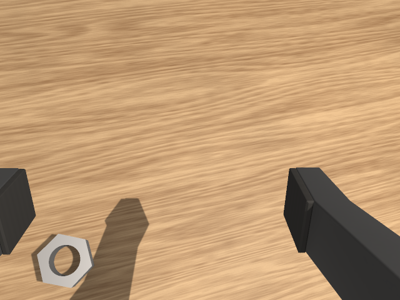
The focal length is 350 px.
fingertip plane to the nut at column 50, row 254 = 60 millimetres.
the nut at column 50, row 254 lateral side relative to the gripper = Left.
